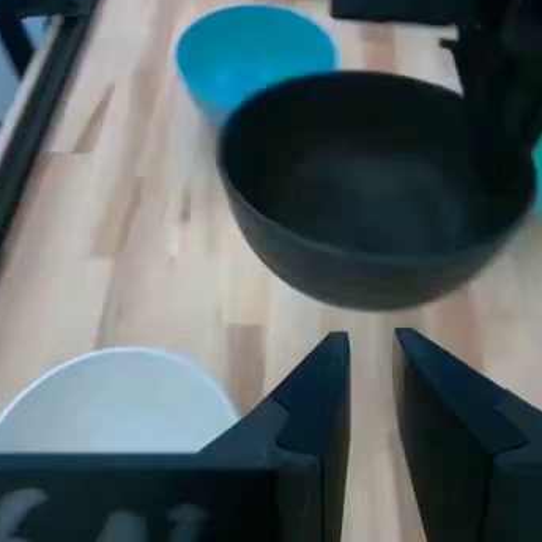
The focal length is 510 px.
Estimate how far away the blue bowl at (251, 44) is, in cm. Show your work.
True span ≈ 14.0 cm
Edge pixels: (185, 84), (310, 22)
Apparent span = sqrt((310 - 185)^2 + (84 - 22)^2) = 140 px
Distance = focal length * true span / apparent span = 510 * 14.0 / 140 = 51.0 cm
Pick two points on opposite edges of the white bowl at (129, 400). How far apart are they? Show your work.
True span ≈ 12.6 cm
Edge pixels: (15, 399), (229, 400)
Apparent span = sqrt((229 - 15)^2 + (400 - 399)^2) = 214 px
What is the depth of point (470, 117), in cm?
25.9
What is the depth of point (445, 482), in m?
0.074
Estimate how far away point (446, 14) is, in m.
0.194
